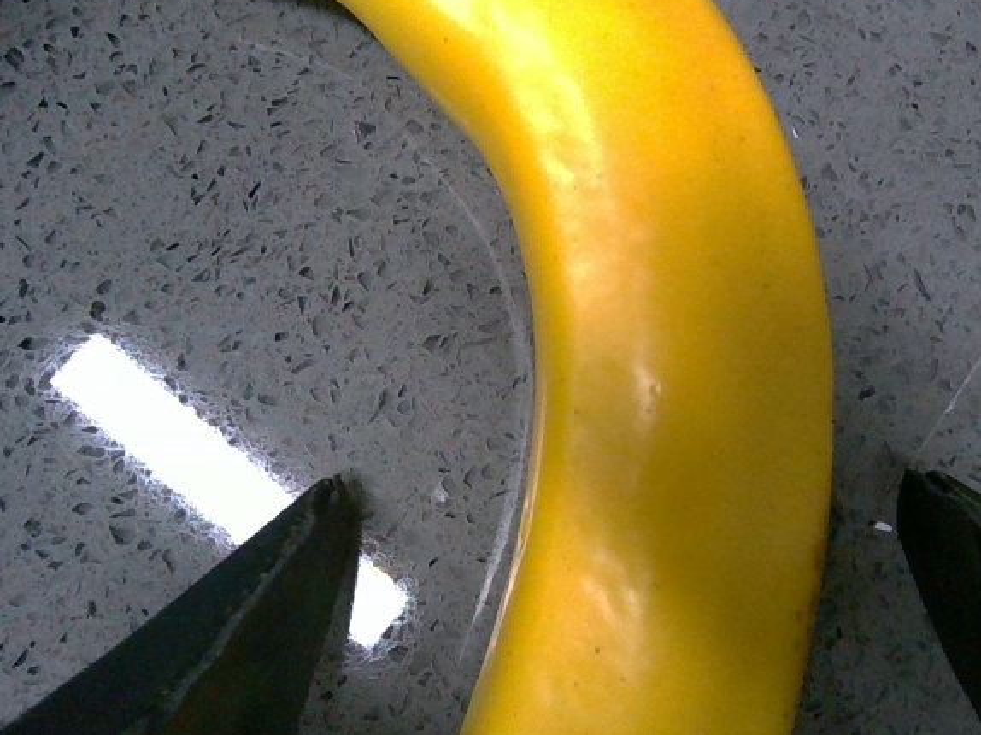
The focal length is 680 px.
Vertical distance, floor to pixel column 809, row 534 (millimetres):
35
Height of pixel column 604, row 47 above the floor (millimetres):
36
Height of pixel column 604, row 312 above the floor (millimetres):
36
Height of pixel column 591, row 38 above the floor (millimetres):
36
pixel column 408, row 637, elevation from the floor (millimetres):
0
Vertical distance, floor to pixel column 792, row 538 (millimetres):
36
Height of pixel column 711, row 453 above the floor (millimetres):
38
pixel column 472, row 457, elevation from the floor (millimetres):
0
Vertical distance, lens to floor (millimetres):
113
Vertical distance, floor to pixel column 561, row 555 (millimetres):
35
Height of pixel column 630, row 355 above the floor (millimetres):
37
